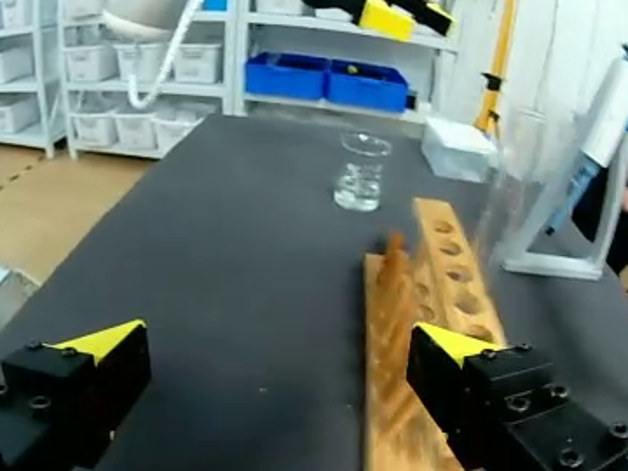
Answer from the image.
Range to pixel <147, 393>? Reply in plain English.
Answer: The camera sees pixel <147, 393> at a depth of 22.4 cm.
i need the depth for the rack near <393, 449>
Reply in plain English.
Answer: The camera is separated from the rack near <393, 449> by 20.3 cm.
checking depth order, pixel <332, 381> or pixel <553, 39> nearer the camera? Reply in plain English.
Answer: Of pixel <332, 381> and pixel <553, 39>, the one in front from the camera's view is pixel <332, 381>.
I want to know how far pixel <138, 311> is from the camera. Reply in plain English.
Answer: The distance from the camera to pixel <138, 311> is 28.5 cm.
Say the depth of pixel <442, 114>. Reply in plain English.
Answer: The distance from the camera to pixel <442, 114> is 189.7 cm.
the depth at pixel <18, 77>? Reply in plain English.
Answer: From the lens, pixel <18, 77> is about 193.5 cm away.
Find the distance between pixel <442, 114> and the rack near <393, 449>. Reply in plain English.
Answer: The distance from pixel <442, 114> to the rack near <393, 449> is 199.0 cm.
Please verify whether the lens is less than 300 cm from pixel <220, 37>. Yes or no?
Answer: Yes.
